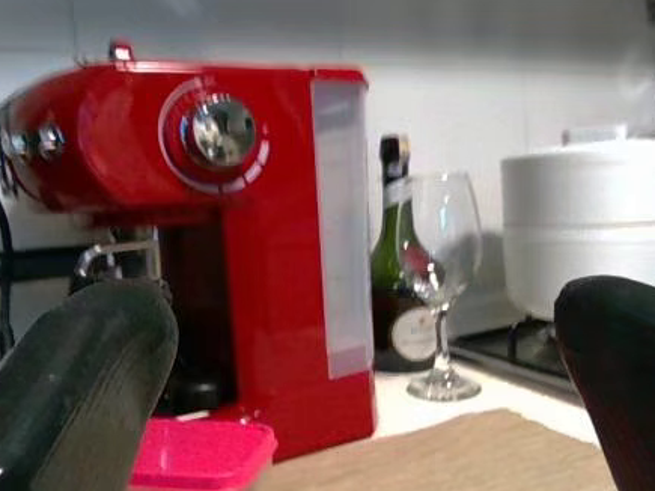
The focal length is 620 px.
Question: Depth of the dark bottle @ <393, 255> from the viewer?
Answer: Approx. 61 cm

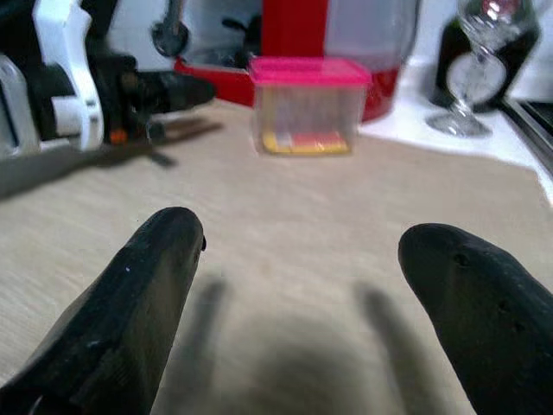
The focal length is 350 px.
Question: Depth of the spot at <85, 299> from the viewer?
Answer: Approx. 6 cm

